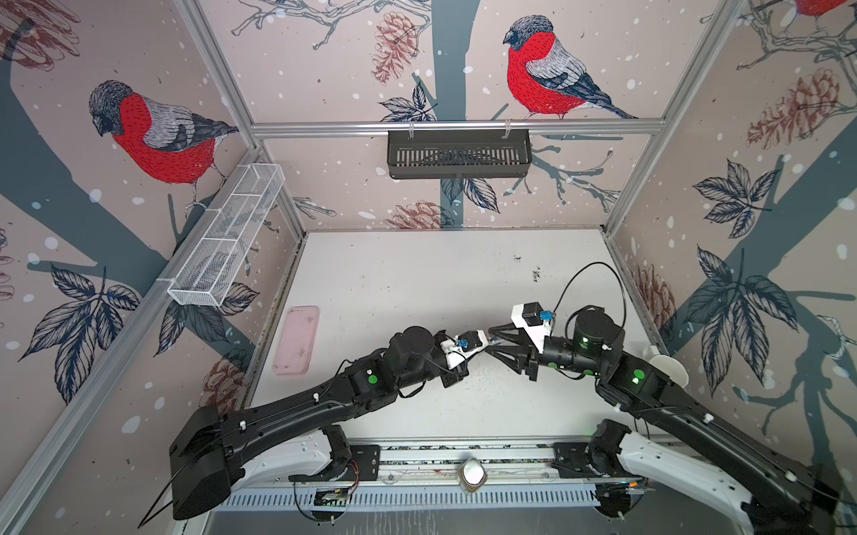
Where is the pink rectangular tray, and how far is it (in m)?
(293, 354), 0.903 m
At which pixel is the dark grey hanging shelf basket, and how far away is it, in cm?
(411, 154), 97.3 cm
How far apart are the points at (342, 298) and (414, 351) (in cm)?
60.9
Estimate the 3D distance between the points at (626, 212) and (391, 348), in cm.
104.8
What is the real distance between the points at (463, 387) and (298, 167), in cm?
88.1
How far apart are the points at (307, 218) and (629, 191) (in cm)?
118.1
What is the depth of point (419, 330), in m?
0.567
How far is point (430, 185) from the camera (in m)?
1.156
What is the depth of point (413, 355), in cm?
53.3
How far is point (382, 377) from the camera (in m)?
0.567
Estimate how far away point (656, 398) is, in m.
0.487
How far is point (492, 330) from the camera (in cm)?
64.8
